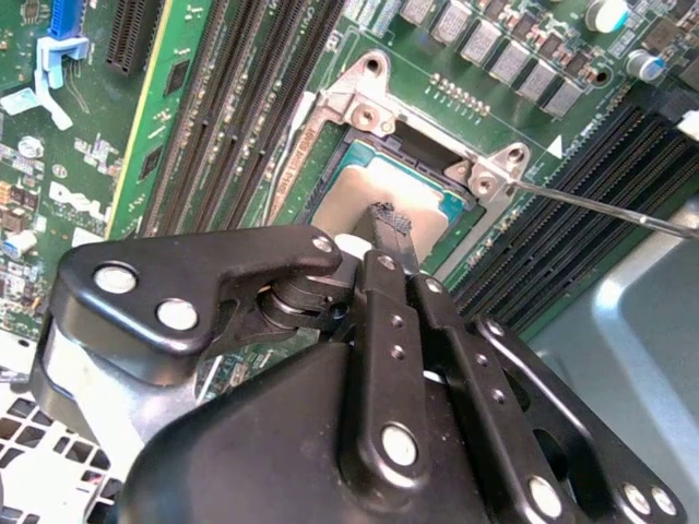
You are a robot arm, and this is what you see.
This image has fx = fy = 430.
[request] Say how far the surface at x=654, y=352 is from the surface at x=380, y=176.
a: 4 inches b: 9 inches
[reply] a
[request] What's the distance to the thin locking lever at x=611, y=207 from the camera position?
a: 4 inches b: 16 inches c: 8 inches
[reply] a
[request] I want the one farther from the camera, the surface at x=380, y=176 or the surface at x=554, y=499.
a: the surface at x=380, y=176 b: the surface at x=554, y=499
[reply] a
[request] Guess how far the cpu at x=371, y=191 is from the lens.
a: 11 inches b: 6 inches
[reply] b
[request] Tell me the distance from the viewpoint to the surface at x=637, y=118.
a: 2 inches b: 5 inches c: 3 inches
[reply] b
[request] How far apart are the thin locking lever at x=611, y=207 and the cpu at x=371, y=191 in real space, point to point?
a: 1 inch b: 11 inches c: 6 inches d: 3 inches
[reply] d
